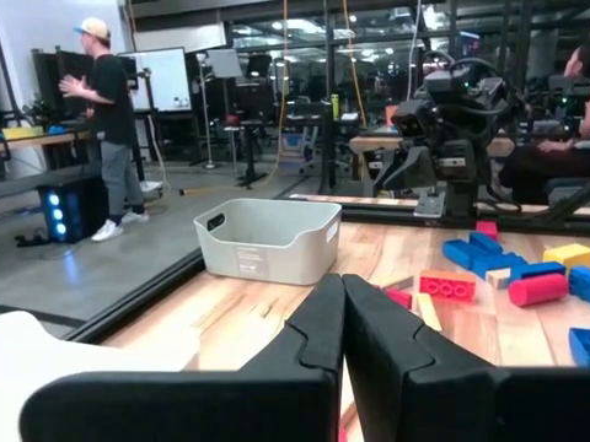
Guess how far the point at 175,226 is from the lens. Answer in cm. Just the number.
310
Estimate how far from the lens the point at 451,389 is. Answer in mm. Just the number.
43
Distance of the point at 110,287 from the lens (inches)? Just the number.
88
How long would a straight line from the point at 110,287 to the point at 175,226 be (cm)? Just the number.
93
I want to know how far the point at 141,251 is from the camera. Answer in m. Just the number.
2.69
